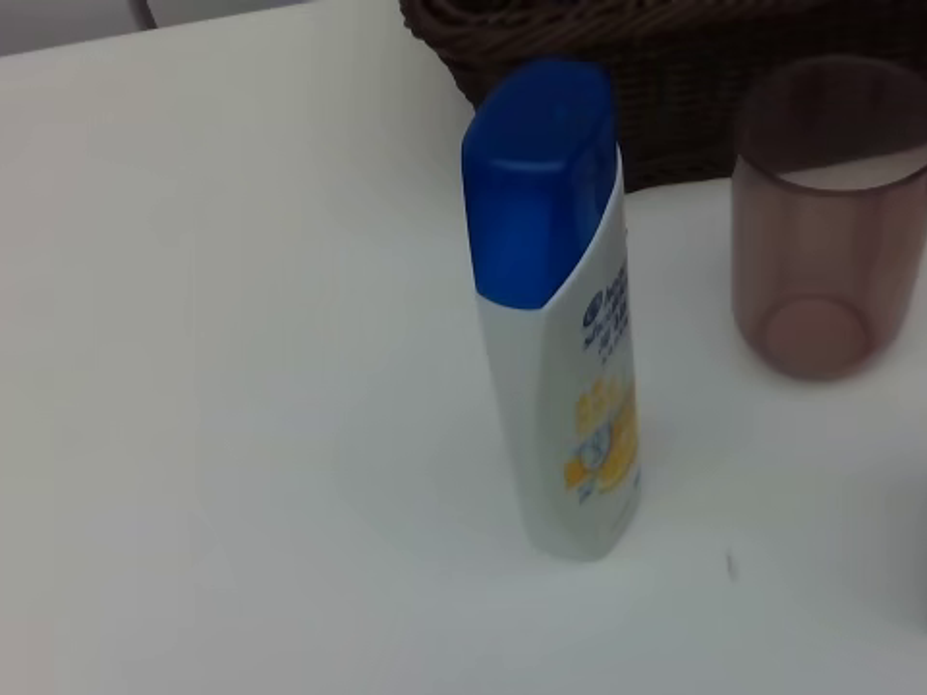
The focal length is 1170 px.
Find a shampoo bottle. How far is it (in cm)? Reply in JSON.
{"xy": [559, 307], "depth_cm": 31.9}
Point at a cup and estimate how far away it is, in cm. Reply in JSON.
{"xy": [835, 213], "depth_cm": 37.6}
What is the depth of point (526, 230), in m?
0.30
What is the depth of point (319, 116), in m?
0.57
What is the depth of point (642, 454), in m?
0.45
